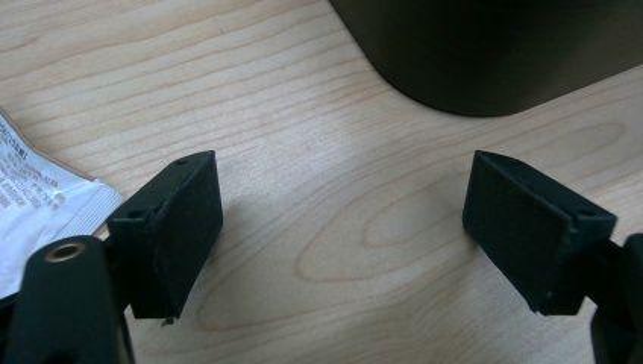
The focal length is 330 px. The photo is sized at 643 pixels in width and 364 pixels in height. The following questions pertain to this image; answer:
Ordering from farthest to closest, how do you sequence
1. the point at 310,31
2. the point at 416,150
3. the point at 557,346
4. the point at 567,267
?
the point at 310,31 > the point at 416,150 > the point at 557,346 > the point at 567,267

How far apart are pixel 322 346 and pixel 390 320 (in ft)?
0.065

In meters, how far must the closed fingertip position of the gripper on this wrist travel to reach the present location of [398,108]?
0.038

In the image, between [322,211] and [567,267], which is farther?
[322,211]

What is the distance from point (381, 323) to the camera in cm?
8.9

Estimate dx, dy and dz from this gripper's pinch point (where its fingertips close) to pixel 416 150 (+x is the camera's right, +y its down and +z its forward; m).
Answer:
(0.022, -0.017, 0.000)

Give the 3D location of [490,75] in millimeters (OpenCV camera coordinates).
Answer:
(52, -32, 99)

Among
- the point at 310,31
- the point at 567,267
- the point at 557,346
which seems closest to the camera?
the point at 567,267

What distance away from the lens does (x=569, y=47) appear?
92mm

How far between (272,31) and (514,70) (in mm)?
91

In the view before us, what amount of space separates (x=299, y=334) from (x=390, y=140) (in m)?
0.068

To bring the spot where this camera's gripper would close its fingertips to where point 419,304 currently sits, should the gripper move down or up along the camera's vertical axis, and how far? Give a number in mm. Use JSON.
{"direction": "down", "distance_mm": 28}

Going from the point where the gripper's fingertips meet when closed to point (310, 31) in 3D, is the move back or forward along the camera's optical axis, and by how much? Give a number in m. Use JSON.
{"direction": "forward", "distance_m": 0.023}

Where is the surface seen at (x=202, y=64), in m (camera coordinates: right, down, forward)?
(-0.046, -0.045, 0.127)

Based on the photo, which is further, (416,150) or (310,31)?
(310,31)

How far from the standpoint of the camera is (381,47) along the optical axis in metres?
0.116

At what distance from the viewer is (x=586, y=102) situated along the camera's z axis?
0.402ft

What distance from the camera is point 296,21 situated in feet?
0.452

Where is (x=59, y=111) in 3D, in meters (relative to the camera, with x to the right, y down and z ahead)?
(-0.093, -0.025, 0.117)

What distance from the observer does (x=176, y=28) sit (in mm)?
135

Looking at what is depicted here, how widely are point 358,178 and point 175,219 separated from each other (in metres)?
0.059

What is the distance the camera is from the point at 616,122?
0.119 m

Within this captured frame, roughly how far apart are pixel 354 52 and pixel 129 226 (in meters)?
0.105

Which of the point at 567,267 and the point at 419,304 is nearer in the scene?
the point at 567,267

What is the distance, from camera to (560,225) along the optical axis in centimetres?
6.2

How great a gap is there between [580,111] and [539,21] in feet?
0.193

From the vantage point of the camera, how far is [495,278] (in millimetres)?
95
